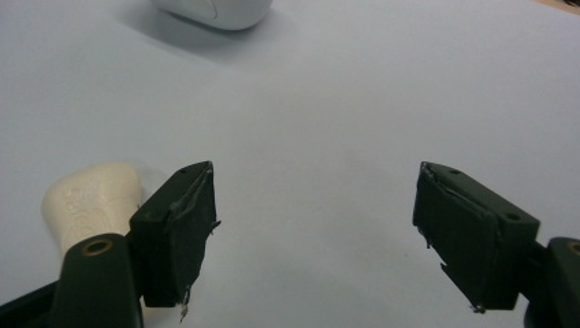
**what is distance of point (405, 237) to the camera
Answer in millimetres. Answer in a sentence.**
The z-distance from the camera to point (405, 237) is 183 millimetres.

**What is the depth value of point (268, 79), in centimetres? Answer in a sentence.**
In camera coordinates, point (268, 79) has a depth of 24.2 centimetres.

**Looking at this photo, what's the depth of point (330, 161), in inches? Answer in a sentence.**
The range from the camera to point (330, 161) is 8.1 inches.

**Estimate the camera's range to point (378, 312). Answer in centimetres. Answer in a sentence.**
The distance from the camera to point (378, 312) is 16.2 centimetres.

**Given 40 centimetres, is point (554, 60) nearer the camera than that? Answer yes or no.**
yes

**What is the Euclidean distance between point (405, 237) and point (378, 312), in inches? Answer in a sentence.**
The vector from point (405, 237) to point (378, 312) has a length of 1.9 inches.

